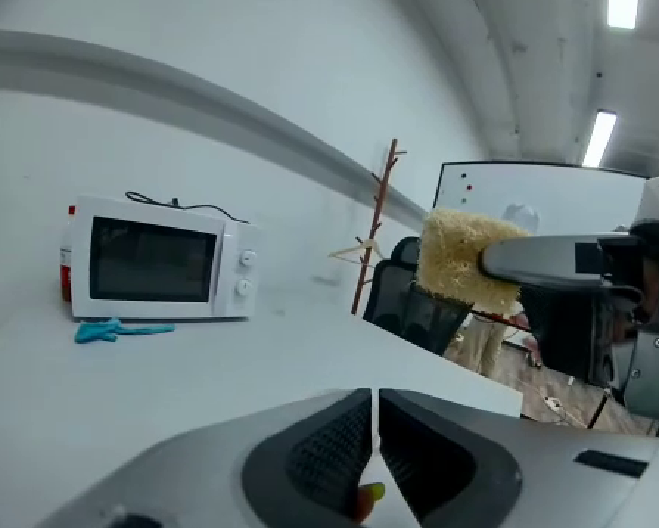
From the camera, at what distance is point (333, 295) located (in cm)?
145.2

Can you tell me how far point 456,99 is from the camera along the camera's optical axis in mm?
1709

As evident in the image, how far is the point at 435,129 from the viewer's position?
1576mm

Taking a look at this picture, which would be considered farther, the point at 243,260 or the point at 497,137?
the point at 497,137

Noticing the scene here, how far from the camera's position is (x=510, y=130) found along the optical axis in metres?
1.981

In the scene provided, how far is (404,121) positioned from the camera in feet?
4.350

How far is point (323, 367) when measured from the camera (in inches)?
17.17

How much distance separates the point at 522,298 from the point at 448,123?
2.279 m

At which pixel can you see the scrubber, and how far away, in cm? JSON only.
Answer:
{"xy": [466, 260], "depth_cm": 13.6}

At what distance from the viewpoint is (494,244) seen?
121mm

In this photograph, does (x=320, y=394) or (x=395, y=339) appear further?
(x=395, y=339)

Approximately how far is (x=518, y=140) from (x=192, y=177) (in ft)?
11.147

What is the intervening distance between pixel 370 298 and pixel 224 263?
29.57 inches

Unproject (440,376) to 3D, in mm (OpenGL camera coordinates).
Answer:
(258, -274, -451)

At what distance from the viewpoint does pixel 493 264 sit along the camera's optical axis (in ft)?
0.385

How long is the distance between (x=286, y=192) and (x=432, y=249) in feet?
3.459

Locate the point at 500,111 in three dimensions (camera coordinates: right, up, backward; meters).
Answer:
(1.894, 1.864, -1.855)

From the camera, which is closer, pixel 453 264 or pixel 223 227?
pixel 453 264
